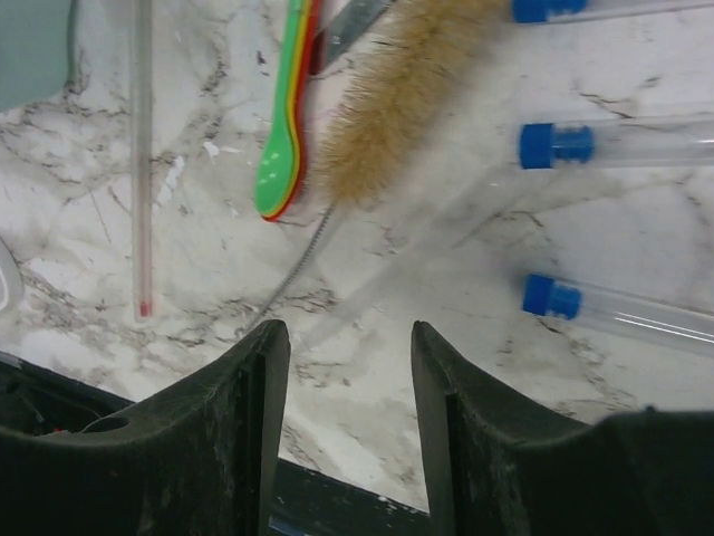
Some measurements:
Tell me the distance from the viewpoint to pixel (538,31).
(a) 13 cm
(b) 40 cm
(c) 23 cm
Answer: a
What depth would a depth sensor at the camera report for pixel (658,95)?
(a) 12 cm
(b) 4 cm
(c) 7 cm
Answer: a
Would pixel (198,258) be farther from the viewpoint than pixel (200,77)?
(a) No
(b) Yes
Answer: b
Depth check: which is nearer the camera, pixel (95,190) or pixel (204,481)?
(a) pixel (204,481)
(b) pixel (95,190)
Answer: a
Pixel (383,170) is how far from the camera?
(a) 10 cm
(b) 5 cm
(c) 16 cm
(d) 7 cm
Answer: c
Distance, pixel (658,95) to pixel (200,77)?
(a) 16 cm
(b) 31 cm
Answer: a
